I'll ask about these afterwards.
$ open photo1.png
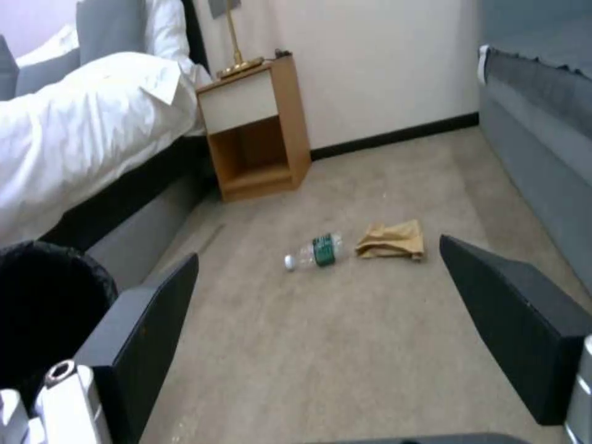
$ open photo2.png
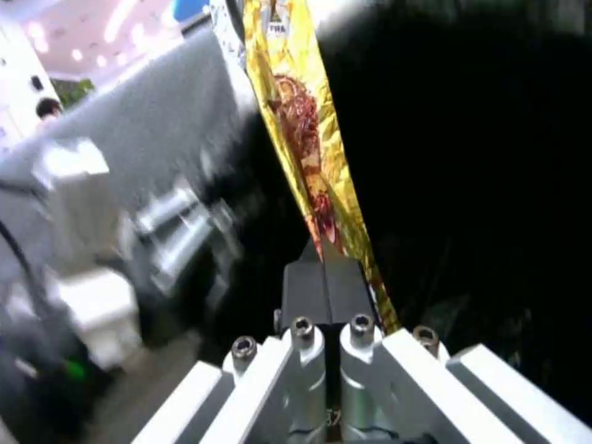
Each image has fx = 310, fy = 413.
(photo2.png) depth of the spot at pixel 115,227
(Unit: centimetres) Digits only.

17.5

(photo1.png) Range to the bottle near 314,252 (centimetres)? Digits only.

87.7

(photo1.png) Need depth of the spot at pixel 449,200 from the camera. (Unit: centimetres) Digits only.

97.7

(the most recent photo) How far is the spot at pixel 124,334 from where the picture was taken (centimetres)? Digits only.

17.3

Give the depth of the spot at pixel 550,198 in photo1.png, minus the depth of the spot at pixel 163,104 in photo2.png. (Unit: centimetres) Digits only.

18.6

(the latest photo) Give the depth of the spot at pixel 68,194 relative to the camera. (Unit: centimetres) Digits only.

15.5

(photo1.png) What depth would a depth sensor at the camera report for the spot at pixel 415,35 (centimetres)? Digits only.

136.1

